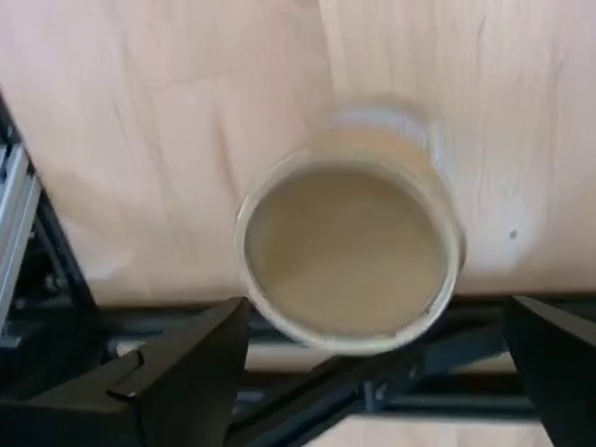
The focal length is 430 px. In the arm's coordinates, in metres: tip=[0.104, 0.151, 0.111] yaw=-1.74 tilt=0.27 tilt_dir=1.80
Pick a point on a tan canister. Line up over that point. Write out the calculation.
Tan canister: pixel (350, 257)
Where the gripper would land: (376, 307)
Gap right in the image ≈ -0.007 m
Gap up in the image ≈ 0.013 m
Image right, in the arm's axes = (cos(yaw), sin(yaw)) = (cos(-1.74), sin(-1.74)) = (-0.168, -0.986)
Image up, in the arm's axes = (-sin(yaw), cos(yaw)) = (0.986, -0.168)
Move = gap right × image right + gap up × image up = -0.007 × (-0.168, -0.986) + 0.013 × (0.986, -0.168) = (0.014, 0.005) m
Goal = tip + move = (0.104, 0.151) + (0.014, 0.005) = (0.118, 0.156) m
Length of the move = √(0.014² + 0.005²) = 0.015 m
Lined up already (within 0.02 m)? 0.015 < 0.02, so yes
